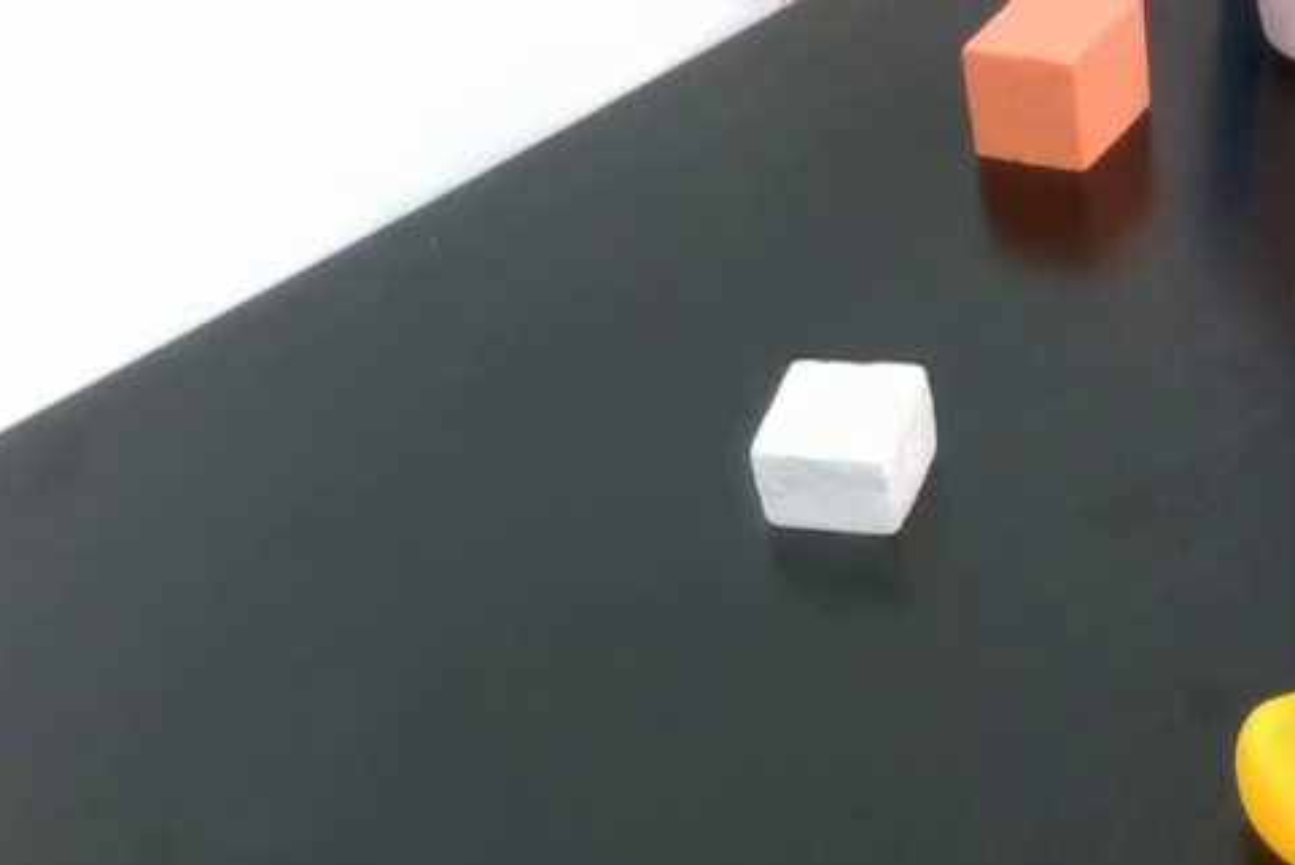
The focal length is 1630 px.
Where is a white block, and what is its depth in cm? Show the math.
Pixel: (846, 445)
Opposite edges: (752, 445), (935, 451)
Apparent span = √((935 − 752)² + (451 − 445)²) = 183 px
Physical span ≈ 4.7 cm
Depth = focal length × physical span / apparent span = 1630 × 4.7 / 183 = 41.9 cm
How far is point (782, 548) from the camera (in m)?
0.413
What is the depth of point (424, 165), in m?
0.596
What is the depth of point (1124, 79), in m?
0.479
